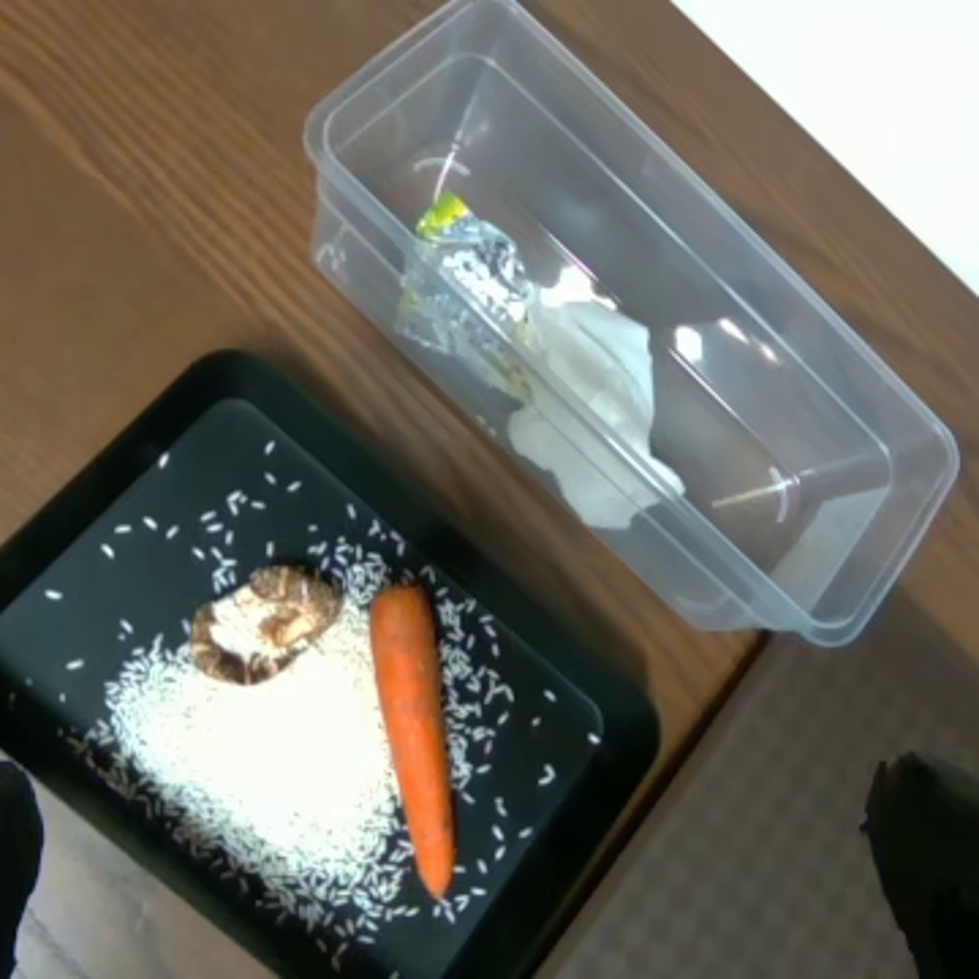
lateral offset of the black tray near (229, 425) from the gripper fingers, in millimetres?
Something like 107 millimetres to the left.
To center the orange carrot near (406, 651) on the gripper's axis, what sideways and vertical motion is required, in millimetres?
You'd move 23 millimetres to the left and 162 millimetres down.
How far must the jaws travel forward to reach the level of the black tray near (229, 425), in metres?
It's 0.32 metres.
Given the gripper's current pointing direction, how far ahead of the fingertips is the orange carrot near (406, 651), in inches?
Approx. 10 inches.
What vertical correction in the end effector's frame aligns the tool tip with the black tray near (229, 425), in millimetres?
The up/down move of the end effector in its own frame that lines it up with the black tray near (229, 425) is 83 millimetres down.
